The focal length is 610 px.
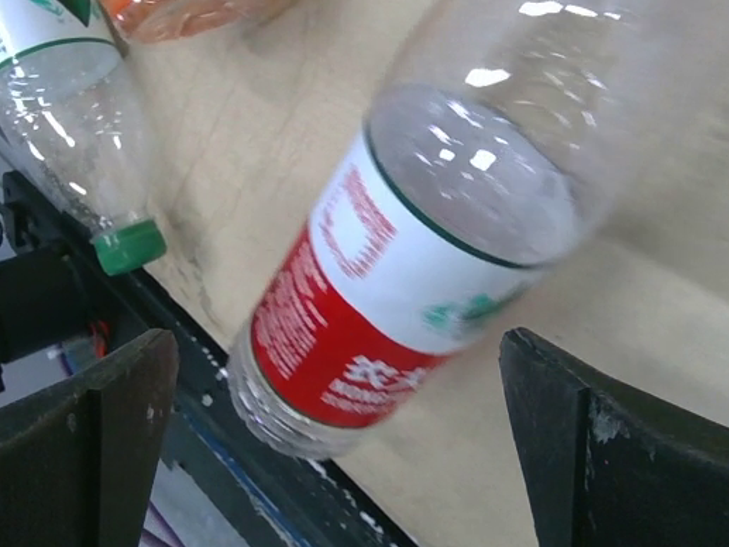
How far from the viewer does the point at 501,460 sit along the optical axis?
9.02 inches

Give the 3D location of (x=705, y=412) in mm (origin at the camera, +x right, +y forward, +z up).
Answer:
(96, 174, -39)

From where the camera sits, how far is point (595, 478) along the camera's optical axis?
9.6cm

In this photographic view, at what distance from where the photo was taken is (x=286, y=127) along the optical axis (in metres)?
0.24

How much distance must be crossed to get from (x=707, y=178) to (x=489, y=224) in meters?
0.06

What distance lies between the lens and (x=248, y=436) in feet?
1.12

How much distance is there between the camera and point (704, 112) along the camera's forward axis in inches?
5.90

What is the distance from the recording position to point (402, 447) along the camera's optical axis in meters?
0.26

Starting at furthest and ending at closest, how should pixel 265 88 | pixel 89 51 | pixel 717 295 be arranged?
pixel 89 51 → pixel 265 88 → pixel 717 295

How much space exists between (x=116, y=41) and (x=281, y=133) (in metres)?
0.12

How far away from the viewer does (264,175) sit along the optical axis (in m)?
0.26

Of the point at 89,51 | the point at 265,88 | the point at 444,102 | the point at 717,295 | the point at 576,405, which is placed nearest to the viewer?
the point at 576,405

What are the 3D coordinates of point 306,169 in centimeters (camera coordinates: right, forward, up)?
(-2.3, 24.4, 4.1)

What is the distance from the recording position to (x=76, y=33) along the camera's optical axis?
26.5 cm

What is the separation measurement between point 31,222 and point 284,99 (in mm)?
267

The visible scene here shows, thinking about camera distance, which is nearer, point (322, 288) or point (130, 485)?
point (130, 485)

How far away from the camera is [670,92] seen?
6.03 inches

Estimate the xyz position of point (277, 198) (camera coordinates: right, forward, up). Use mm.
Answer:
(-38, 262, 32)

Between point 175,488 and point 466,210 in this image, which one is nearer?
point 466,210

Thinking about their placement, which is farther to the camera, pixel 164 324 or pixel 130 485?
pixel 164 324

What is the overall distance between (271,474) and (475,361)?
0.17m

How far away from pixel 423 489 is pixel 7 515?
0.21 meters

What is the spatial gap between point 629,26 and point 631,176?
0.04 meters
